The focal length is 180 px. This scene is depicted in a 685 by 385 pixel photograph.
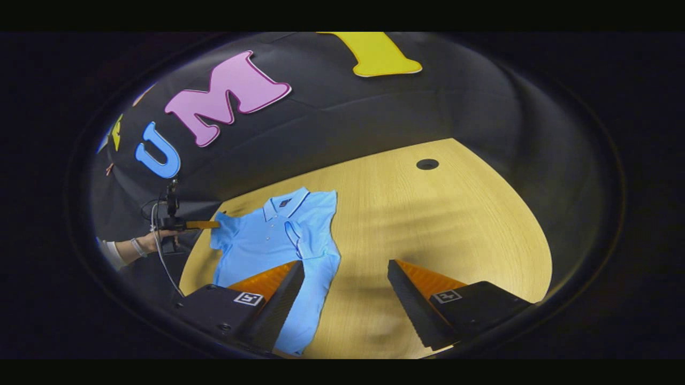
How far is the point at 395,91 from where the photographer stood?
341mm

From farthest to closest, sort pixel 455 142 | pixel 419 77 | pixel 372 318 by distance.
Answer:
pixel 455 142
pixel 419 77
pixel 372 318

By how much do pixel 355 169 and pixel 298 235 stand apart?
0.270 metres

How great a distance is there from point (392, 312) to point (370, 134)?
19.32 inches

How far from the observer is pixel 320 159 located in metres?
0.554

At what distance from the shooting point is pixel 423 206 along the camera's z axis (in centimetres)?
30.3

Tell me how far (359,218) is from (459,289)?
10.98 inches

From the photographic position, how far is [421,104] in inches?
14.49

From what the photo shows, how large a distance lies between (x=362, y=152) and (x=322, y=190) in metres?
0.196

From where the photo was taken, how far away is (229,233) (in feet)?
1.528

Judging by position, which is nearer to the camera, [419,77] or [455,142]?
[419,77]

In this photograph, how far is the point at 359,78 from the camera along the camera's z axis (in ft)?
1.026

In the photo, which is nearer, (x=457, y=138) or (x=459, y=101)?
(x=459, y=101)

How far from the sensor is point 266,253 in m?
0.358

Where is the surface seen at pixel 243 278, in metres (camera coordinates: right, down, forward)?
(-0.243, 0.226, 0.318)

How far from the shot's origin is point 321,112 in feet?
1.300

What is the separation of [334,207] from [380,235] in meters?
0.138

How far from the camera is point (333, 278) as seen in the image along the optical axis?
0.261 metres

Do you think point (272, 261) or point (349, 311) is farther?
point (272, 261)

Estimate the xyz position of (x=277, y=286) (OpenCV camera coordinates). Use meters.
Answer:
(-0.043, 0.067, 0.092)

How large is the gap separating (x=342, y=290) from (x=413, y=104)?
51.3 centimetres

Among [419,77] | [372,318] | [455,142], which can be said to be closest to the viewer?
[372,318]

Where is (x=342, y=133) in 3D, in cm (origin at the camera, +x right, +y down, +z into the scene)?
(-0.1, -21.0, 46.6)
